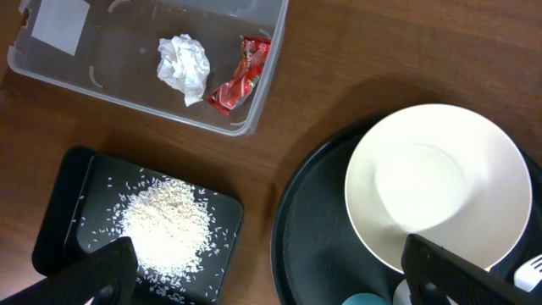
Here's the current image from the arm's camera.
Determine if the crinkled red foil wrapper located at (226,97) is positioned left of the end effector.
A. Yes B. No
A. Yes
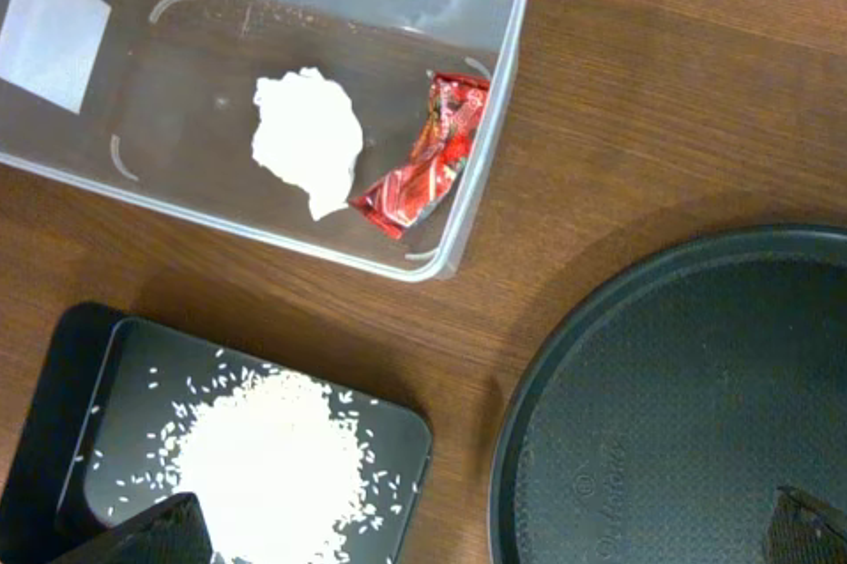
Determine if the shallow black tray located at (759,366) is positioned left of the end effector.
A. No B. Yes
A. No
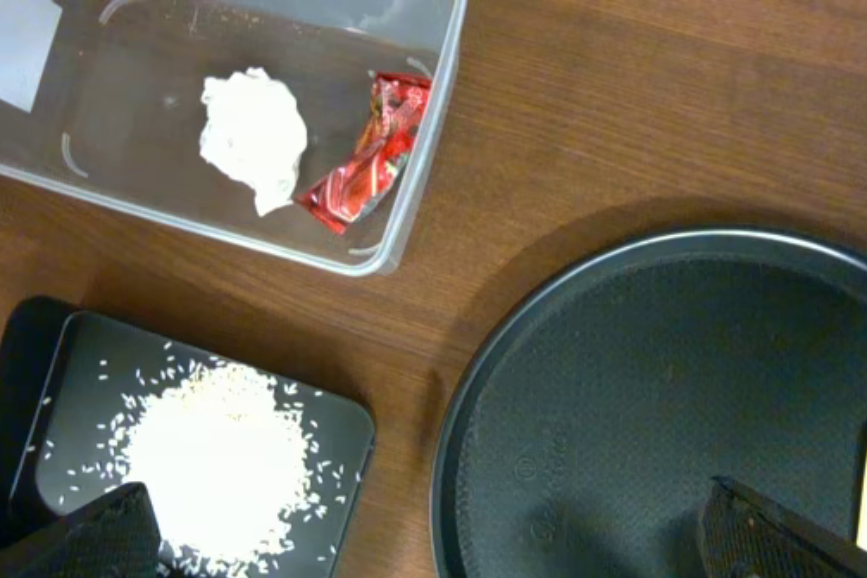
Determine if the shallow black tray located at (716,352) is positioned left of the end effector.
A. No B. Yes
A. No
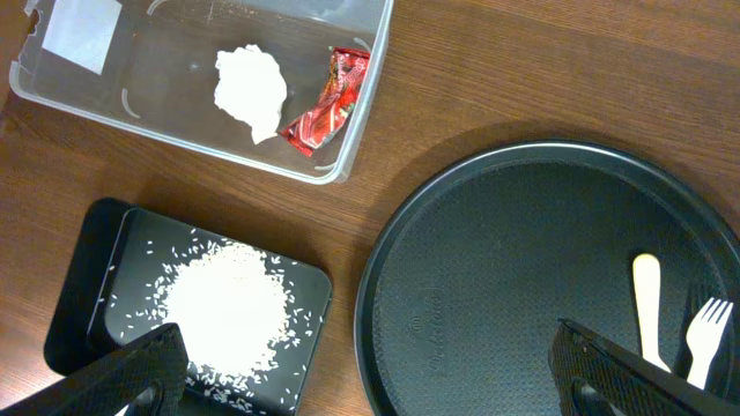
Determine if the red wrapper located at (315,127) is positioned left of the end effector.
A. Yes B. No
A. Yes
